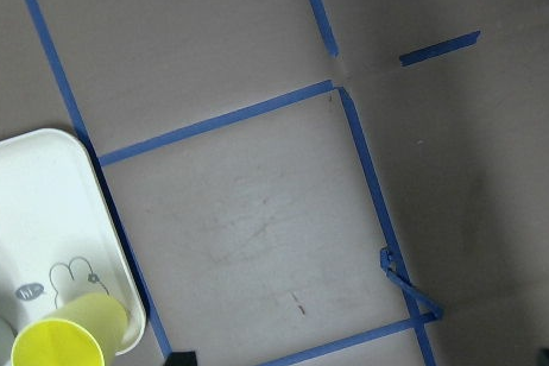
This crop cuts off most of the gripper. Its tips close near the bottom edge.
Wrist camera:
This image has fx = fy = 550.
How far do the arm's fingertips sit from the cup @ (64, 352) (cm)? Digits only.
41.5
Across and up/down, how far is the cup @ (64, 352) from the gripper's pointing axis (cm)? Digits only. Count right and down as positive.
(-24.2, 14.4)
